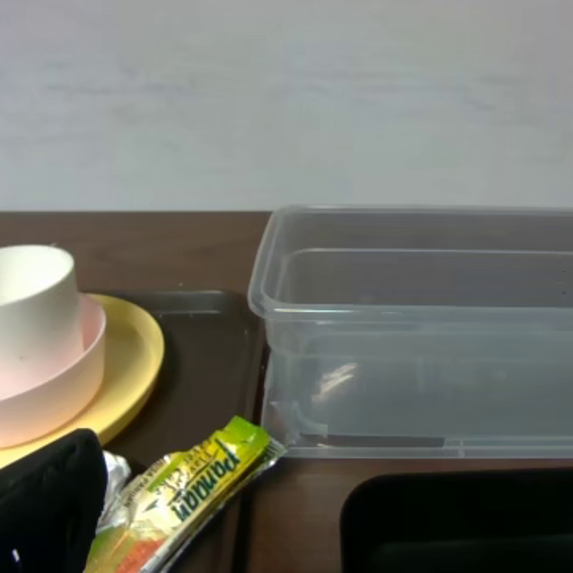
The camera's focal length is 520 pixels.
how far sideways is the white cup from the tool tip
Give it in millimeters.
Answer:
Left: 185 mm
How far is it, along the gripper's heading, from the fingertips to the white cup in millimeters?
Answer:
~167 mm
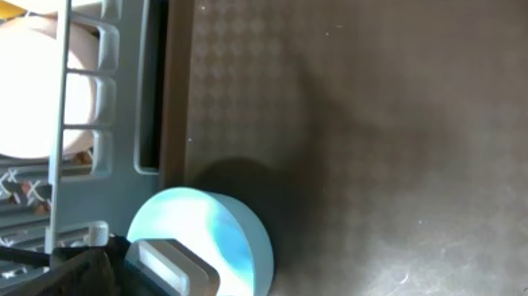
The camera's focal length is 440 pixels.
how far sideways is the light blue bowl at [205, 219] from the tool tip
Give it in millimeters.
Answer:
Left: 84 mm
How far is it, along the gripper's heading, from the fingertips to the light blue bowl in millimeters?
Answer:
~188 mm
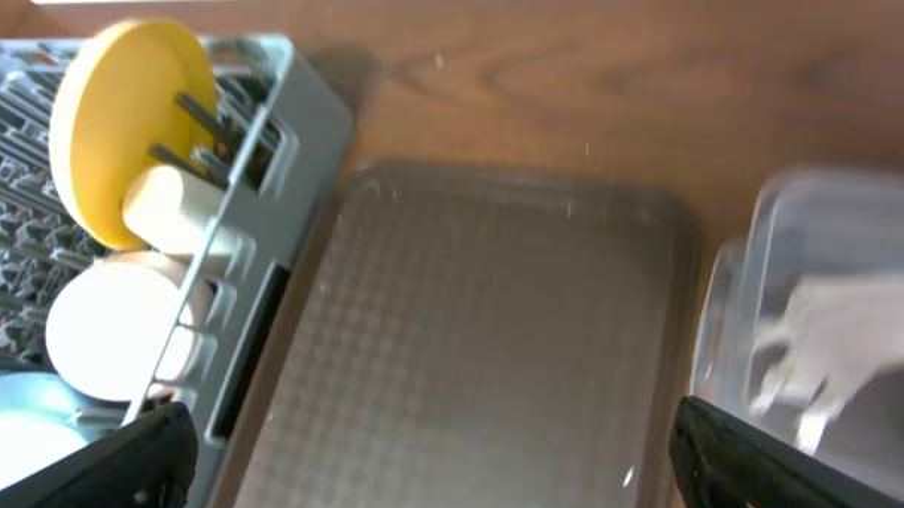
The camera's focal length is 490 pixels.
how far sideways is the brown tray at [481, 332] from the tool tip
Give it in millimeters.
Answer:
Right: 42 mm
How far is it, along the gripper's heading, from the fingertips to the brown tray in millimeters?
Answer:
~231 mm
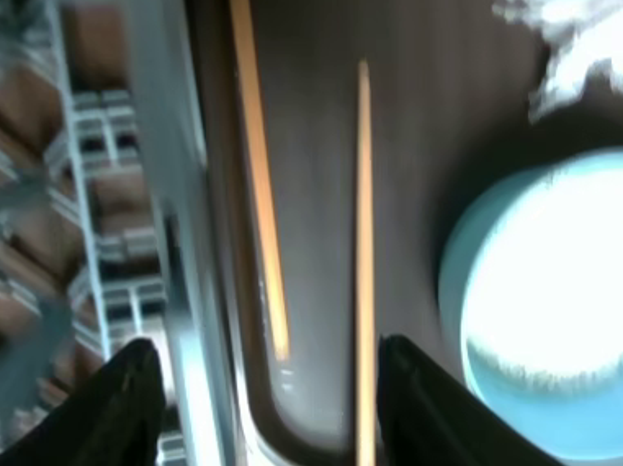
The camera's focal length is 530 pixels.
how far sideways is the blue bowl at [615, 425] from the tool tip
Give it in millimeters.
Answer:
Right: 152 mm
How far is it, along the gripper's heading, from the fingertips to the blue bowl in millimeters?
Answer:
~85 mm
